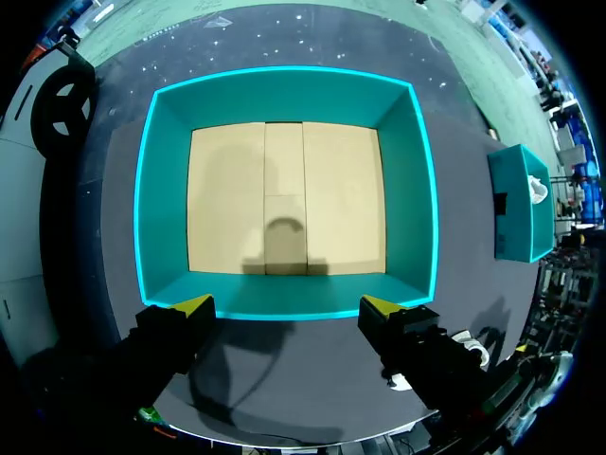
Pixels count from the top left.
Give me the depth of pixel column 319, row 369. Measure in mm. Digits only. 336
Give me the depth of pixel column 347, row 66. Measure in mm. Digits only. 321
Give me the depth of pixel column 175, row 75. Measure in mm. Digits only. 308
Give me the depth of pixel column 169, row 137. Measure in mm. Digits only. 241
